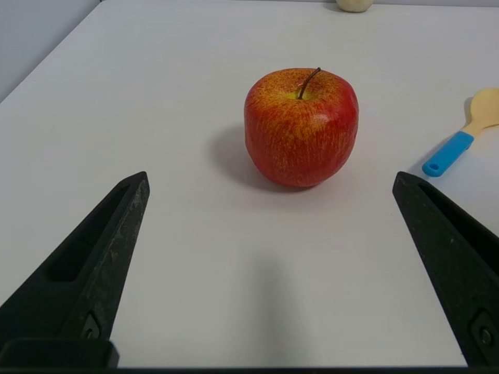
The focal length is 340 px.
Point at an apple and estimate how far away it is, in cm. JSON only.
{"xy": [300, 130], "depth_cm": 19.7}
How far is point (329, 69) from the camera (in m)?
0.383
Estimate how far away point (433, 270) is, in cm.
9.8
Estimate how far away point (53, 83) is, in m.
0.357
